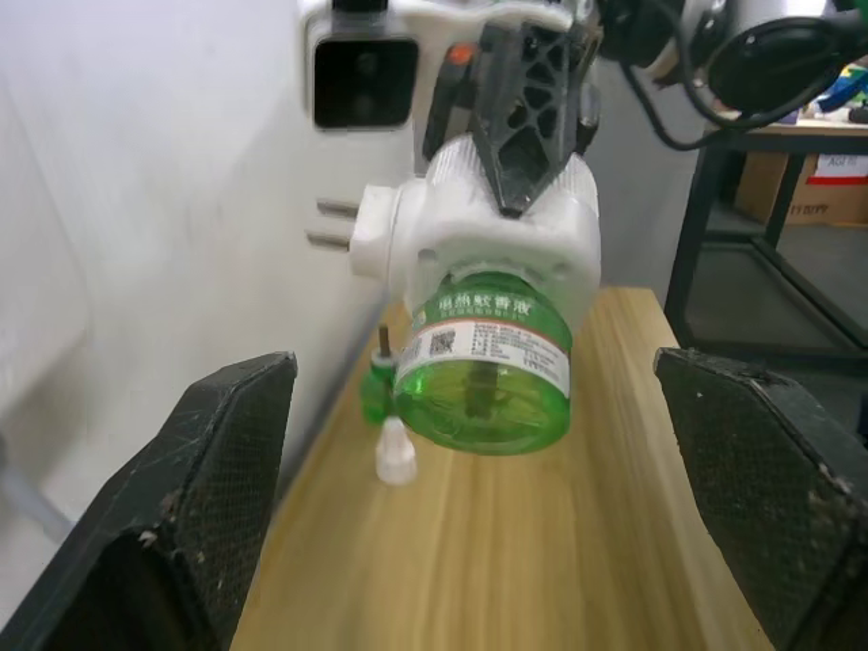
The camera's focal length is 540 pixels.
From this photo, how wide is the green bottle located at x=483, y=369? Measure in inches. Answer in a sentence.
The green bottle located at x=483, y=369 is roughly 1.5 in across.
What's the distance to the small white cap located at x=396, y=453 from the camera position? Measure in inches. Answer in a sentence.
The estimated depth of the small white cap located at x=396, y=453 from the camera is 12.3 in.
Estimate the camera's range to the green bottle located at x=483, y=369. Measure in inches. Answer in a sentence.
The green bottle located at x=483, y=369 sits 4.3 in from the camera.
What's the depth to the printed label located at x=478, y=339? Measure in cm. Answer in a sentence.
The printed label located at x=478, y=339 appears at a camera distance of 11.2 cm.
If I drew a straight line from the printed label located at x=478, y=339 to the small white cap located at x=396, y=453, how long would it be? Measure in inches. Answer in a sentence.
Taking depth into account, the printed label located at x=478, y=339 and the small white cap located at x=396, y=453 are 8.5 in apart.
